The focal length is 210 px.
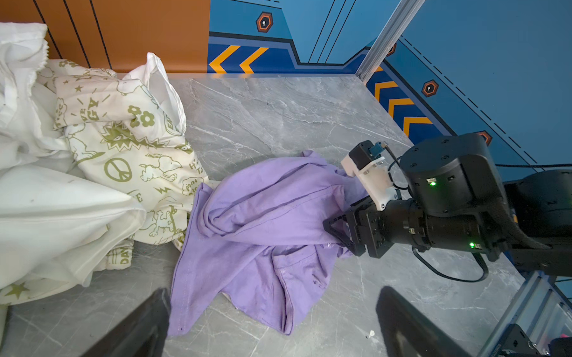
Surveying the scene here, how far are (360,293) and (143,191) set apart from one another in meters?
0.369

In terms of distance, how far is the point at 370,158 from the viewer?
30.9 centimetres

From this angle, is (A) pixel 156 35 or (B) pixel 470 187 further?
(A) pixel 156 35

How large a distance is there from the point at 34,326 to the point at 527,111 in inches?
37.23

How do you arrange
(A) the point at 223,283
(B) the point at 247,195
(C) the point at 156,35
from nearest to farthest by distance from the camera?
(A) the point at 223,283 → (B) the point at 247,195 → (C) the point at 156,35

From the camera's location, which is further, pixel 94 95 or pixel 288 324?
pixel 288 324

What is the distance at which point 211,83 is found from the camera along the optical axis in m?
0.502

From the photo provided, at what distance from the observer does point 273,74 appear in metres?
0.620

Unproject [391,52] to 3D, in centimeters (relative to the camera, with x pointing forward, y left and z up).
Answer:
(75.3, -36.2, 40.7)

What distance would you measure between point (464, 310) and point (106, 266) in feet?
1.984

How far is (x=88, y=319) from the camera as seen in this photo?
0.233 metres

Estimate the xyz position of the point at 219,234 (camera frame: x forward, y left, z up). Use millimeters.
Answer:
(295, 93, -73)

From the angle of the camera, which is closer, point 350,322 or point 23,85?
point 23,85

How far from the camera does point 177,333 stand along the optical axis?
0.253 metres

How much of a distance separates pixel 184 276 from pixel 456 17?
0.858 meters

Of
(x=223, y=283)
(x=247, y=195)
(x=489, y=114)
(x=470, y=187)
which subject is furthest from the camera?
(x=489, y=114)

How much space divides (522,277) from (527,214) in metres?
0.511

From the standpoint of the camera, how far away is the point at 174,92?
0.341 metres

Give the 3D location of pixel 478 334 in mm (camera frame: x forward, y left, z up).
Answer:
(415, -356, -271)

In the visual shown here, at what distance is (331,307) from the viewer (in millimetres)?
344

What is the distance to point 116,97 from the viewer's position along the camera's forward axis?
21.9cm

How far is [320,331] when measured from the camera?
1.050ft

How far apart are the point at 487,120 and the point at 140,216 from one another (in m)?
0.804
